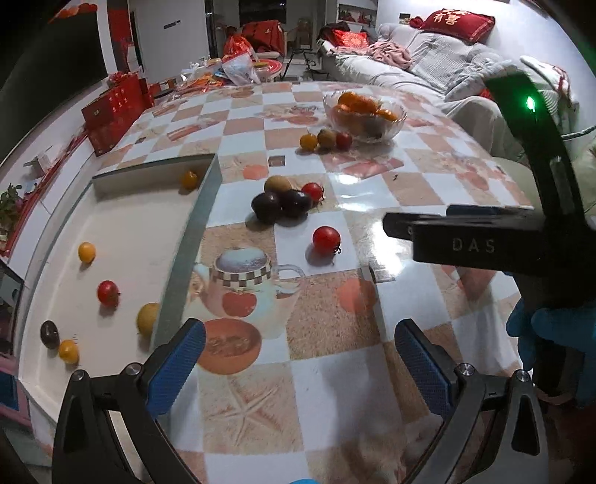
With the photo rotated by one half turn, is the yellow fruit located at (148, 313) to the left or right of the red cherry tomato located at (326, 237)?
right
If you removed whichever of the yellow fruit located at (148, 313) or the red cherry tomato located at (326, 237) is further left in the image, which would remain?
the red cherry tomato
